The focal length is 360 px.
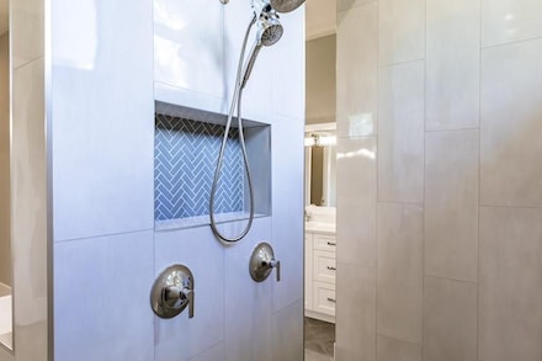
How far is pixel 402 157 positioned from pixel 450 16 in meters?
0.75

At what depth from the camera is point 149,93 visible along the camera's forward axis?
3.35 ft

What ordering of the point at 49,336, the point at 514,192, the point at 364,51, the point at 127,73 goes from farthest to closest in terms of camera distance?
the point at 364,51
the point at 514,192
the point at 127,73
the point at 49,336

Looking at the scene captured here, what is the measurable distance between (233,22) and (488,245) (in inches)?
61.7

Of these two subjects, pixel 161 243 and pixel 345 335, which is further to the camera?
pixel 345 335

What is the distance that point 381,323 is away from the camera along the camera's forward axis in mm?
2078

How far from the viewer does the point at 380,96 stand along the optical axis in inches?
81.3

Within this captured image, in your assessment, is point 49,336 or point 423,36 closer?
point 49,336

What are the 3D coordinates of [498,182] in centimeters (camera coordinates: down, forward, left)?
(1, 171, -111)

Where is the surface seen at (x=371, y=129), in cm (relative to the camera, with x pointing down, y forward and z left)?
(-30, 211, -60)

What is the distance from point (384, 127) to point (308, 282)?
5.40 ft

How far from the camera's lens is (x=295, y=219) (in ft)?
5.21

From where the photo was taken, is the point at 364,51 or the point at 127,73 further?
the point at 364,51

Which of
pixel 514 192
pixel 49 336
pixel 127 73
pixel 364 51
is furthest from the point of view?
pixel 364 51

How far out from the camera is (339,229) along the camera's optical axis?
2251mm

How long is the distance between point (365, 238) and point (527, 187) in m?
0.87

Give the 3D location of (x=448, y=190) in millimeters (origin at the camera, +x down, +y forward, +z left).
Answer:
(52, 1844, -932)

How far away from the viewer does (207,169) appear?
4.55ft

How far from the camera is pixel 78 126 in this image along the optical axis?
0.85 meters

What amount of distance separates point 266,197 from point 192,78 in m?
0.54

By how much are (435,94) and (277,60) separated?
0.94 meters

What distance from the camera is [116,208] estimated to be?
93cm

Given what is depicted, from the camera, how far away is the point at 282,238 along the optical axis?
1517 millimetres
